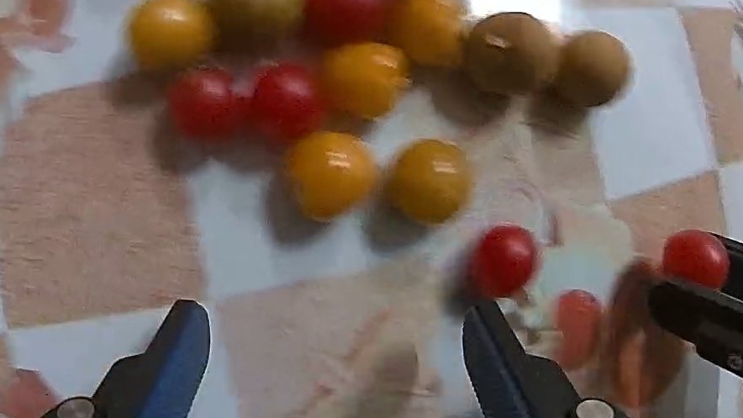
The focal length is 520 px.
Turn this picture through a half turn: is the red tomato @ (697,256) then on the right or left of it?
Answer:
left
If a bug swapped left and right in a detector, which object would it wrongly call the right one, the yellow tomato @ (332,172) or the red tomato @ (697,256)?
Answer:
the yellow tomato
